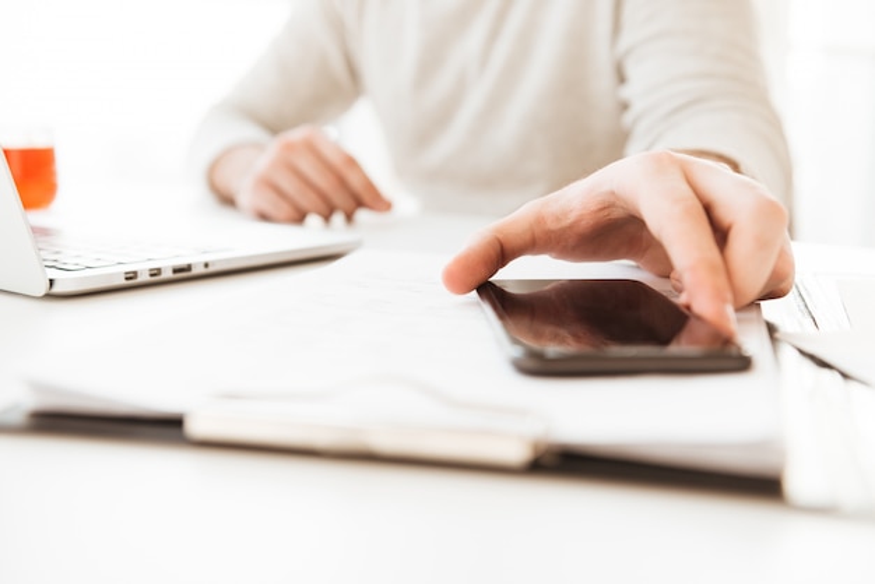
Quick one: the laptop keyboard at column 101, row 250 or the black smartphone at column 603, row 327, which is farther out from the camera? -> The laptop keyboard
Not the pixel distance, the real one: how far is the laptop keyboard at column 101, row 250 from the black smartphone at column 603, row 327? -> ~27.7 cm
